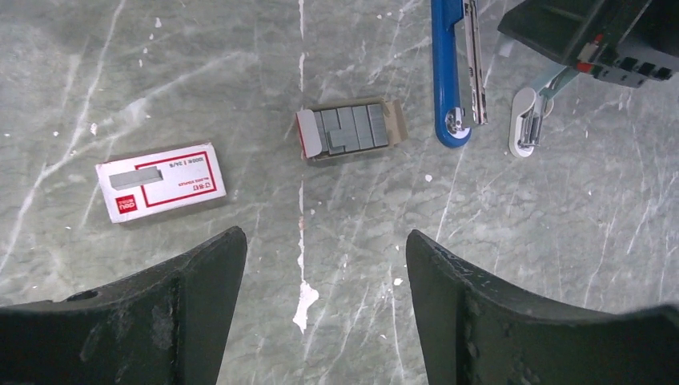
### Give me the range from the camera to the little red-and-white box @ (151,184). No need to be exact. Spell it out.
Twenty-one centimetres

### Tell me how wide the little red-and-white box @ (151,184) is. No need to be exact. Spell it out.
Four centimetres

